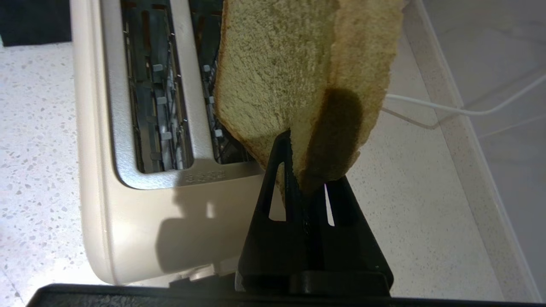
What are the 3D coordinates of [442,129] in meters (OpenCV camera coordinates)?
(0.305, -0.046, 0.498)

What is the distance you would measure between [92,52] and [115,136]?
44 mm

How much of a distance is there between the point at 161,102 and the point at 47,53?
0.540 feet

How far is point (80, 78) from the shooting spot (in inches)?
5.34

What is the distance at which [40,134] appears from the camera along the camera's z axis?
25.7 cm

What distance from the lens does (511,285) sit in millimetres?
430

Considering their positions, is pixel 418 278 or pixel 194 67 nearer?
pixel 194 67

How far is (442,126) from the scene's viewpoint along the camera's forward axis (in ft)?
1.637

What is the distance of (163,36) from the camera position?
0.214 m

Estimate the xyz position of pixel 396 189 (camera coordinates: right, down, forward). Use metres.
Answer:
(0.186, 0.053, 0.417)

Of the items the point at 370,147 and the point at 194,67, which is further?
the point at 370,147

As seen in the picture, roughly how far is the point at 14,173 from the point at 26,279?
0.297 feet

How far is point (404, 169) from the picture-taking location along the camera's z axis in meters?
0.436

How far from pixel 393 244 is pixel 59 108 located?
0.429 metres

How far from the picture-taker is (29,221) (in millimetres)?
235

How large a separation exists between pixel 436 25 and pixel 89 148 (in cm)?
58.8

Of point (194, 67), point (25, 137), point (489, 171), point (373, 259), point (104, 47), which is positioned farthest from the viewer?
point (489, 171)

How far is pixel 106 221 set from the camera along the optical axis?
4.75 inches

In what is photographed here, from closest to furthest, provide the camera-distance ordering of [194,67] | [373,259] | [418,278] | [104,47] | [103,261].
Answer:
[373,259]
[103,261]
[104,47]
[194,67]
[418,278]

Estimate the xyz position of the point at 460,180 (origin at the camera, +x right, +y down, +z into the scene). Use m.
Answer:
(0.323, 0.045, 0.476)

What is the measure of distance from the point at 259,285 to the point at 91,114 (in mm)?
111

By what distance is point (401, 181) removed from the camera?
42.6 cm

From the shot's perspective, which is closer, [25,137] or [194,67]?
[194,67]
